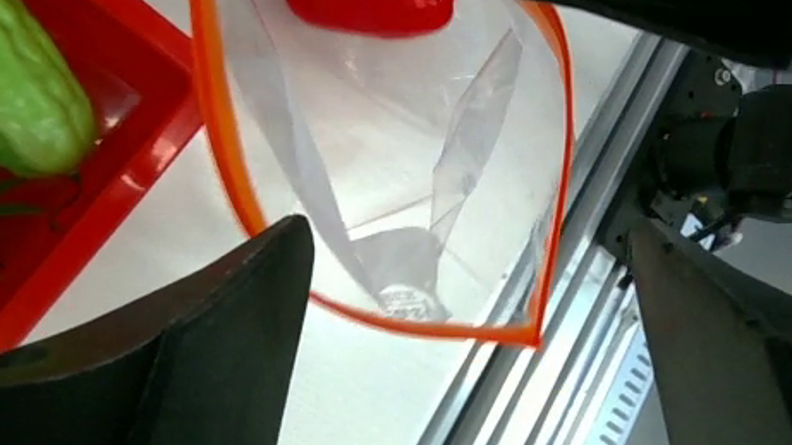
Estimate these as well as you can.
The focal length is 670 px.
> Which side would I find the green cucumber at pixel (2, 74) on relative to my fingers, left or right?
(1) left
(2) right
1
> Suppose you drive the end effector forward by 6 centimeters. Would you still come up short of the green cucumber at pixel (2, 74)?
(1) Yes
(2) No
1
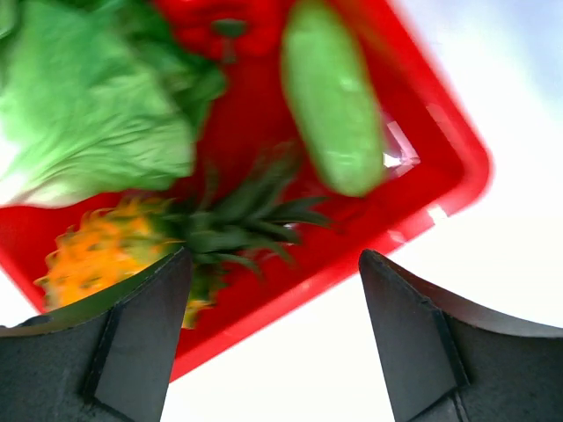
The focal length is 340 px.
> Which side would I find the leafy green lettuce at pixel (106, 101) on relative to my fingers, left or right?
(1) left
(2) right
1
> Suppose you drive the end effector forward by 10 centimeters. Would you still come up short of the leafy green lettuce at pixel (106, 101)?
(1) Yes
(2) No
2
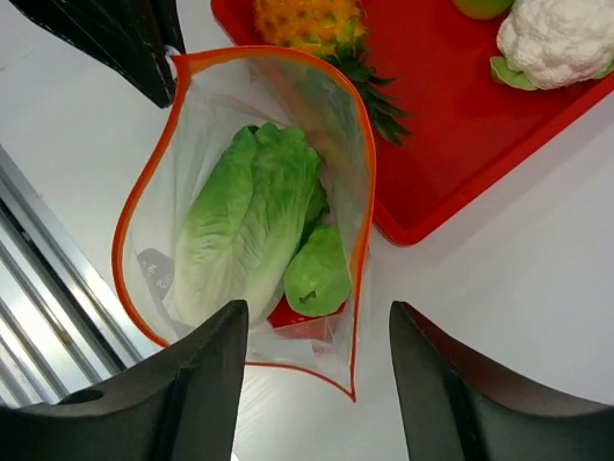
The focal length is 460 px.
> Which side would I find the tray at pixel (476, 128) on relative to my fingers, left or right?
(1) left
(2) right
2
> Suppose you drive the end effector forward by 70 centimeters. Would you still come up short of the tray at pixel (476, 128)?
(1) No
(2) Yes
1
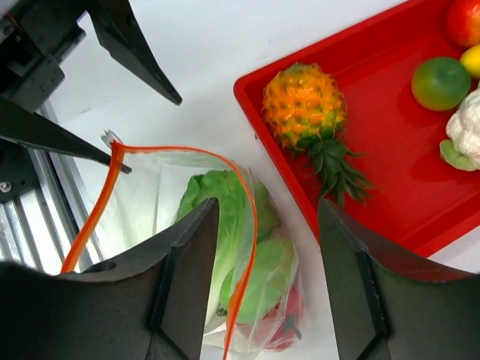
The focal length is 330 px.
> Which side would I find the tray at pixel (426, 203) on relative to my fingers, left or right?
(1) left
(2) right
2
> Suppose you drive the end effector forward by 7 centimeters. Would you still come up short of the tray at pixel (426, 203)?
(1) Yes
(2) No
1
